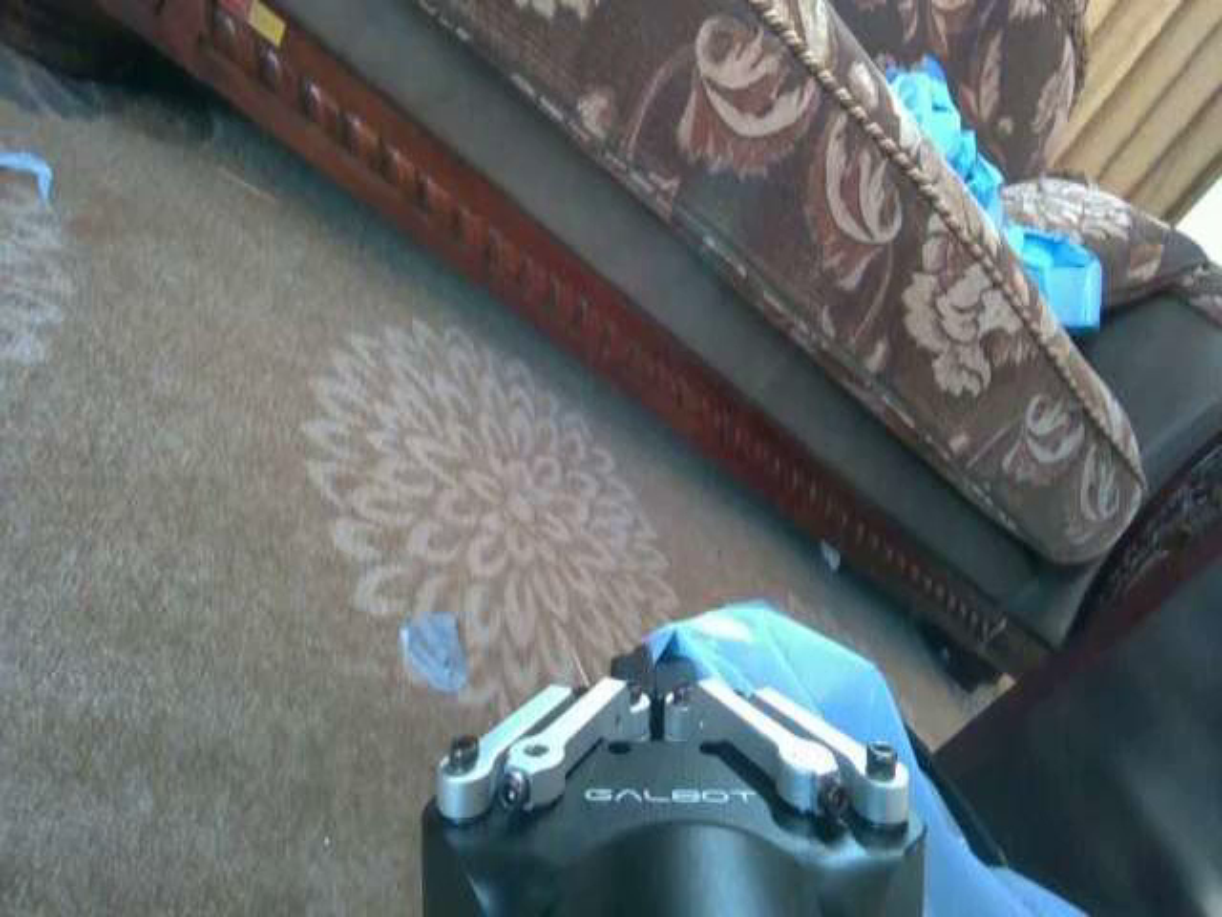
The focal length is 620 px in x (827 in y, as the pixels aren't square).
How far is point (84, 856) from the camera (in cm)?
30.2
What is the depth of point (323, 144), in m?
0.602
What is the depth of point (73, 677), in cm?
33.6
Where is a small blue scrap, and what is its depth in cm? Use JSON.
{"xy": [430, 640], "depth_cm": 50.1}
